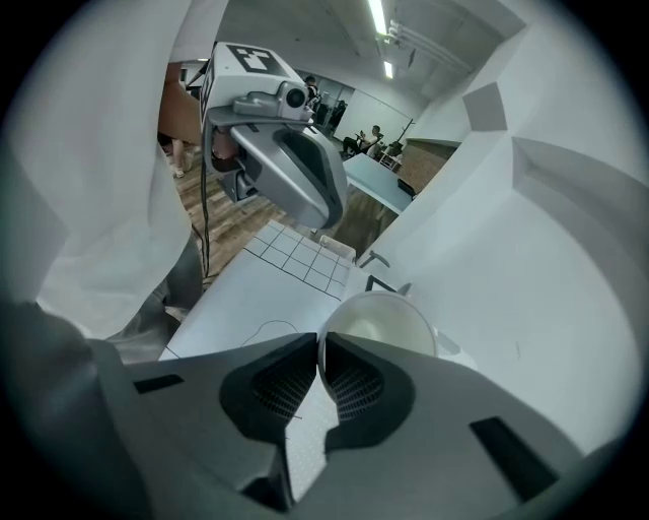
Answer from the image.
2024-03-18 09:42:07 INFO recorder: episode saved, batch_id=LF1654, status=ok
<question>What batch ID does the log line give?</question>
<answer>The batch ID is LF1654.</answer>
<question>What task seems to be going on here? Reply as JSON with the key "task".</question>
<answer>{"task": "gripping or handling a white round-rimmed container"}</answer>
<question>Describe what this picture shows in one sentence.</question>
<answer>A wide-angle view from a gripper shows its dark-tipped jaws at a white, round-rimmed container, with a second gripper-like device, a person in white and a room with a wooden floor beyond.</answer>
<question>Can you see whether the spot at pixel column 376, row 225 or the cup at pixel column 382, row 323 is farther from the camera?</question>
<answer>The spot at pixel column 376, row 225.</answer>
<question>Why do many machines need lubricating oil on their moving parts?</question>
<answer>Oil reduces friction between the parts, so they wear less and run cooler.</answer>
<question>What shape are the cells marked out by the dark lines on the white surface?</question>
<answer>They are four-sided, like the squares of a grid.</answer>
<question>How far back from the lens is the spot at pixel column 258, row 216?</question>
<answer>1.468 m from the camera.</answer>
